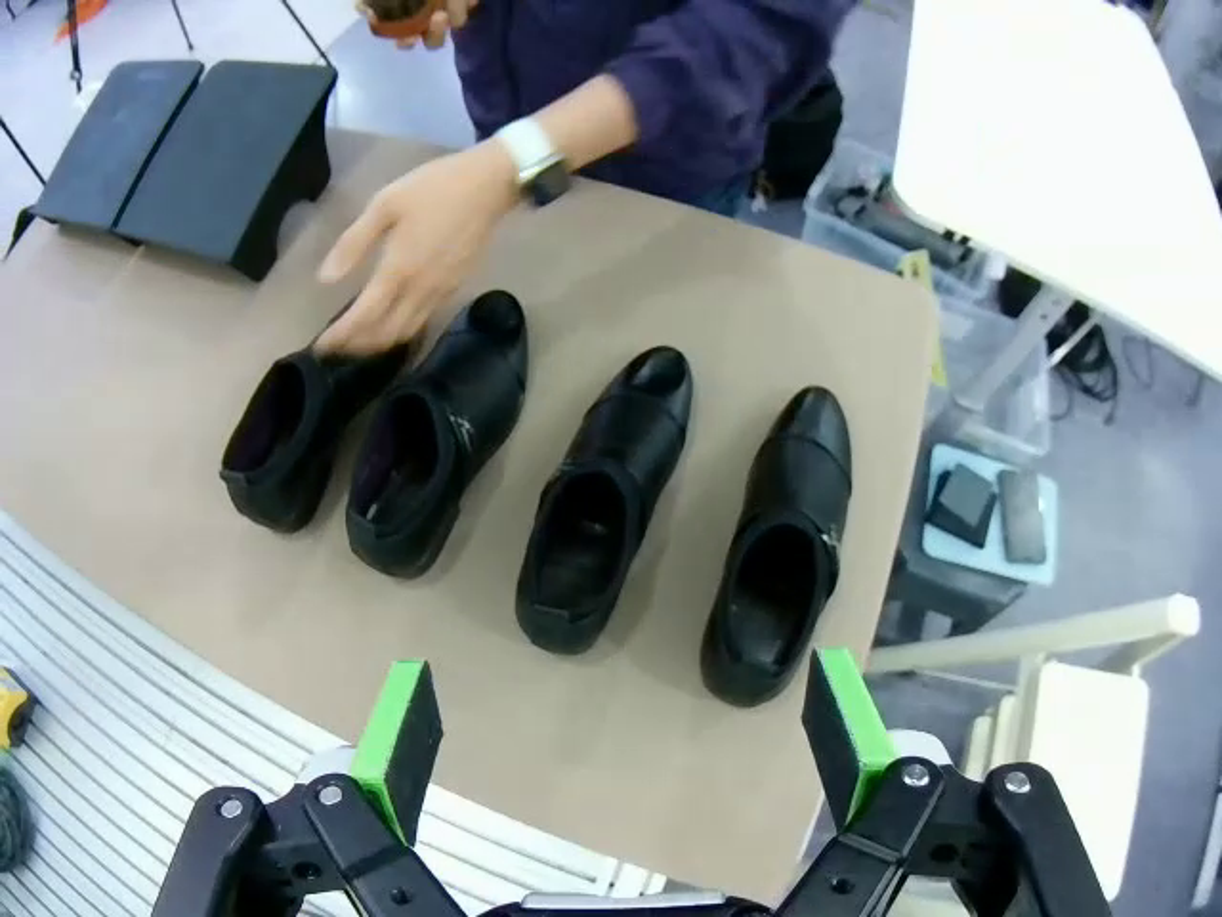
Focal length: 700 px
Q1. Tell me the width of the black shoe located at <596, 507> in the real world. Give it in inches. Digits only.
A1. 2.9

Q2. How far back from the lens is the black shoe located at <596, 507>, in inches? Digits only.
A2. 20.6

